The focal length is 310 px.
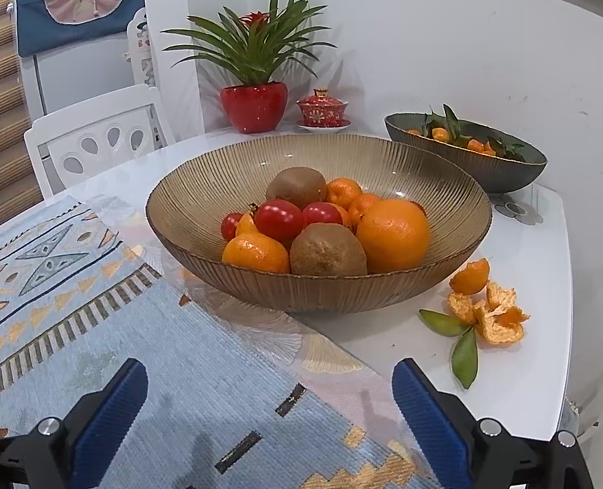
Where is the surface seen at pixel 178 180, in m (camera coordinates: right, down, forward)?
(-0.111, -0.060, 0.268)

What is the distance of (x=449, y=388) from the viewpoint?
15.7cm

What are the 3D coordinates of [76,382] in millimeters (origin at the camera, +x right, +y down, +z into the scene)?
(-136, 82, 141)

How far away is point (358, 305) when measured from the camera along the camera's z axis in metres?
0.16

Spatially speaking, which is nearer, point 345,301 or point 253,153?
point 345,301

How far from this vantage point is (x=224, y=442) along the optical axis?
12.0 cm

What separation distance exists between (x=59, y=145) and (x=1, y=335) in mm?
560

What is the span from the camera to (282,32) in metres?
0.57

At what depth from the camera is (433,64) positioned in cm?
50.0

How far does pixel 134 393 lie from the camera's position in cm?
8.5

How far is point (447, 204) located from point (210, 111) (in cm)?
66.0

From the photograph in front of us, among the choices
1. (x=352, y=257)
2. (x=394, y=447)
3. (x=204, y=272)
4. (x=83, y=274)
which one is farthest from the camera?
(x=83, y=274)

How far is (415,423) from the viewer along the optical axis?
8.6 centimetres

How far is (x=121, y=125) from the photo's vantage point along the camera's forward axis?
2.096 feet

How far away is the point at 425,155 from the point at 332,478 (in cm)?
29.0

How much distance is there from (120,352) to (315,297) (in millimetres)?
127

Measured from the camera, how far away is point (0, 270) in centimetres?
23.5

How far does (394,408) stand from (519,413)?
8.8cm

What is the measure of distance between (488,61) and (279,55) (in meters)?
0.43

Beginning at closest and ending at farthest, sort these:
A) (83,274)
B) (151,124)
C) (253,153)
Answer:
(83,274), (253,153), (151,124)

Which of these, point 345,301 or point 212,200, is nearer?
point 345,301

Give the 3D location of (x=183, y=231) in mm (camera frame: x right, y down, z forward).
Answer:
(-96, -12, 244)

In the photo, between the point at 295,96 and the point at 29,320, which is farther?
the point at 295,96
